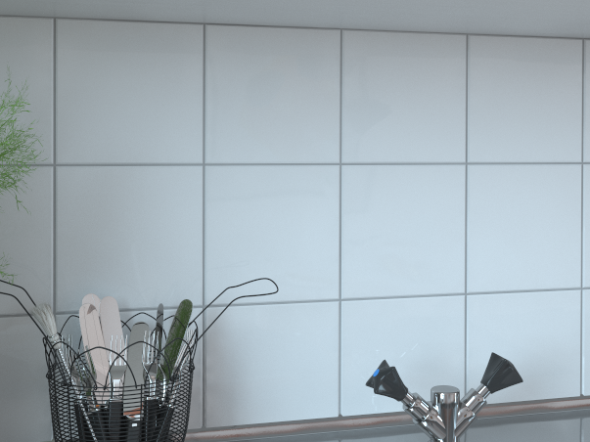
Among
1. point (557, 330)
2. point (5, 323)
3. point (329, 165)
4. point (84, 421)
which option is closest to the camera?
point (84, 421)

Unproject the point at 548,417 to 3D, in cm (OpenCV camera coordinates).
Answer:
(36, 28, 125)

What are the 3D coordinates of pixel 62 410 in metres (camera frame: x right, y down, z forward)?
(-0.27, 0.22, 1.05)

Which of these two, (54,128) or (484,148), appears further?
(484,148)

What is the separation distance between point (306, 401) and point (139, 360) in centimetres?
25

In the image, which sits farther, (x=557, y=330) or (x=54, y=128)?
(x=557, y=330)

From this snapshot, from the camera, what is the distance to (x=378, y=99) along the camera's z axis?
1187 millimetres

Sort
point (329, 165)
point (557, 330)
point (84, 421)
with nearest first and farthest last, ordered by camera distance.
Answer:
1. point (84, 421)
2. point (329, 165)
3. point (557, 330)

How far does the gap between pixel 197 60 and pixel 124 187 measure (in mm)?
189

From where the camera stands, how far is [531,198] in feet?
4.11

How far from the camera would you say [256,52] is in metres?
1.14

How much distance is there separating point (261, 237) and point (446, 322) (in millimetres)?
296

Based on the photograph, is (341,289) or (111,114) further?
(341,289)

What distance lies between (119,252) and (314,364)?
0.99 feet

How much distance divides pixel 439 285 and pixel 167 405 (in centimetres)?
42

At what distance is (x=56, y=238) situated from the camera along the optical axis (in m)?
1.11

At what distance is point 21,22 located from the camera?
1075 mm

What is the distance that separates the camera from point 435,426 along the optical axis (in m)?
1.10

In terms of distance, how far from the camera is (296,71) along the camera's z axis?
45.6 inches

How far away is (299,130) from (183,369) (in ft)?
1.14

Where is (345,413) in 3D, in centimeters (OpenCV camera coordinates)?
(7, 26, 122)

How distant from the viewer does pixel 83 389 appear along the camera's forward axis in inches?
41.4

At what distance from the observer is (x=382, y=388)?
42.7 inches
